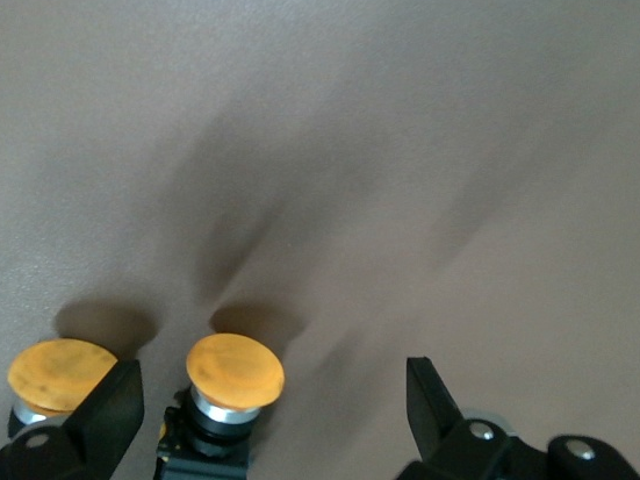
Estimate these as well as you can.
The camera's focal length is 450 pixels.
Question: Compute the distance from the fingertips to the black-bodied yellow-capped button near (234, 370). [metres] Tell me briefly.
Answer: 0.016 m away.

